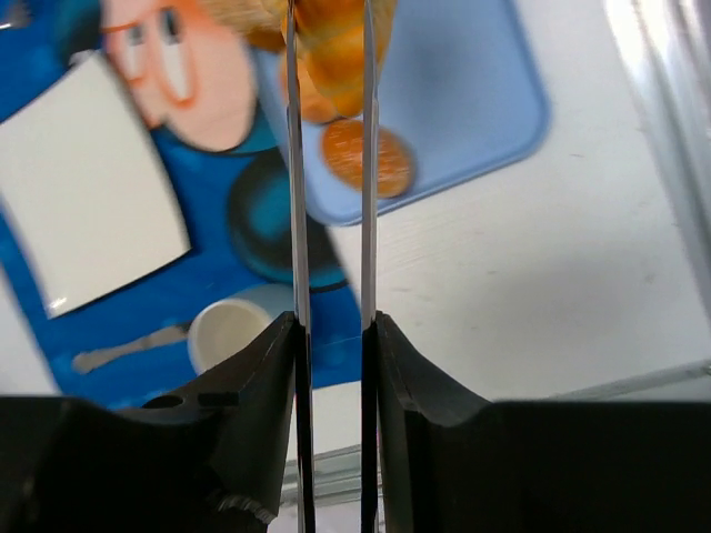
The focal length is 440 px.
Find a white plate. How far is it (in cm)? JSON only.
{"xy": [94, 189], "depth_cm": 45.5}
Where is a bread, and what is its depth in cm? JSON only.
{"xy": [331, 50], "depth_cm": 20.4}
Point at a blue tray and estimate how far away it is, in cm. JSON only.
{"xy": [478, 100], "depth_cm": 35.8}
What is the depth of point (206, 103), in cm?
41.8
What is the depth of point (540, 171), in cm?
36.1
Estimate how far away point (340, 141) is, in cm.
35.4
